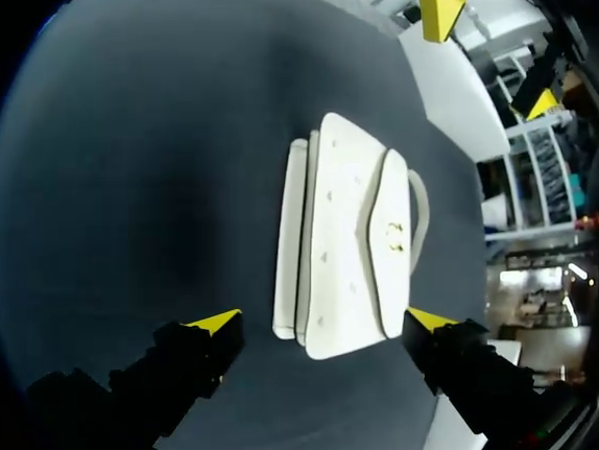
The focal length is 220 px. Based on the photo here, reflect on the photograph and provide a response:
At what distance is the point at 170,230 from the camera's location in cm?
16.0

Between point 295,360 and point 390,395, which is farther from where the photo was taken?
point 390,395

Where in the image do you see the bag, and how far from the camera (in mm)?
(342, 242), 166 mm

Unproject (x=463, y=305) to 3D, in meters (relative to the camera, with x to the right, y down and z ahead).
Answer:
(0.365, 0.181, 0.373)

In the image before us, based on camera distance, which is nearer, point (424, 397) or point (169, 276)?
point (169, 276)

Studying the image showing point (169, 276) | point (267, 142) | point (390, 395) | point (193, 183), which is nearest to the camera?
point (169, 276)

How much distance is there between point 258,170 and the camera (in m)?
0.204

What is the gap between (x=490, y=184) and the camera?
2.065 metres

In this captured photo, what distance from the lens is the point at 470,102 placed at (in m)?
0.305

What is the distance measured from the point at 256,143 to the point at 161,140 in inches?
3.72

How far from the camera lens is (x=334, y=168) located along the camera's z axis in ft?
0.561

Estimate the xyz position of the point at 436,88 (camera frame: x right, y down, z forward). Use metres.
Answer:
(0.305, -0.321, 0.366)

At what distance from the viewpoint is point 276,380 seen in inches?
6.97

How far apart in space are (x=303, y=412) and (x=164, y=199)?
10.02 inches

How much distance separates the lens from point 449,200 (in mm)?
380

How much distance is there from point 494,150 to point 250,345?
0.731 meters

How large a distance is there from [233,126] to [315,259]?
150mm

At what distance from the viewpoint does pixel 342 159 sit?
177 millimetres
